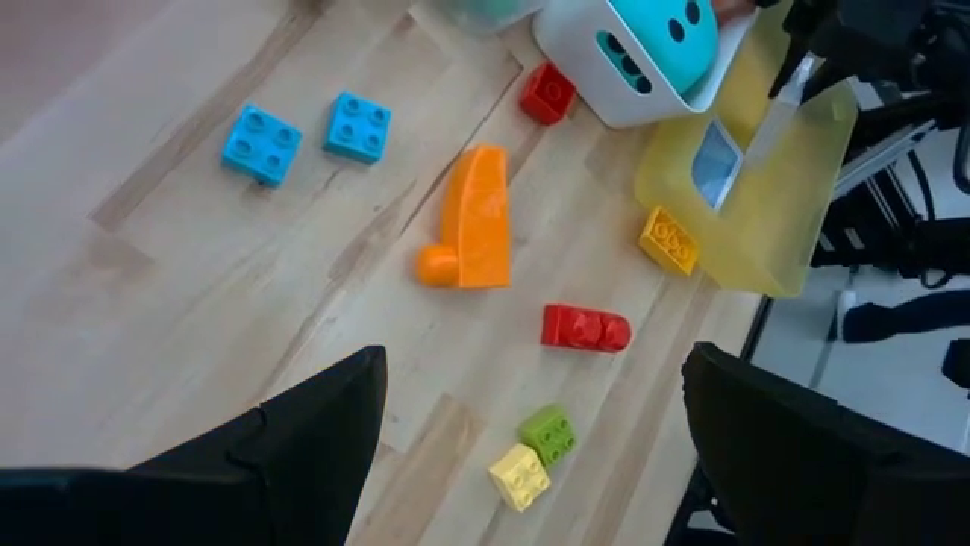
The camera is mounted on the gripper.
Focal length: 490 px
If a divider is placed between the orange wedge and the yellow block @ x=669, y=240, on which side of it in the image does the yellow block @ x=669, y=240 end up, right or left? Right
Would a block dropped immediately to the image-left of the orange wedge crowd the space between the orange wedge and the yellow block @ x=669, y=240? No
A horizontal line sweeps down the photo from the top edge. Which of the yellow block @ x=669, y=240 or the red block @ x=585, y=328 does it touch first? The yellow block
